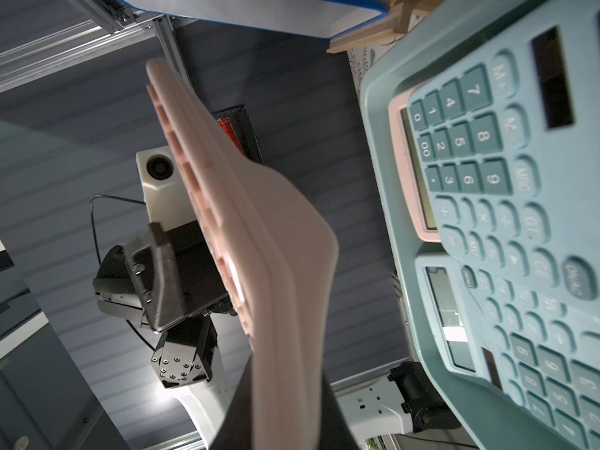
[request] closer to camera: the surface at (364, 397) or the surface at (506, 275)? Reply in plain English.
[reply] The surface at (506, 275) is nearer the lens.
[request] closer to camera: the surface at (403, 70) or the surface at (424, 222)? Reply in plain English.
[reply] The surface at (403, 70) is nearer the lens.
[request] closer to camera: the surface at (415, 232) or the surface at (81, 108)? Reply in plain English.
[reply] The surface at (415, 232) is nearer the lens.
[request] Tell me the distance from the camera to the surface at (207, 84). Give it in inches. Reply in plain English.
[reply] Estimated at 22.4 inches.
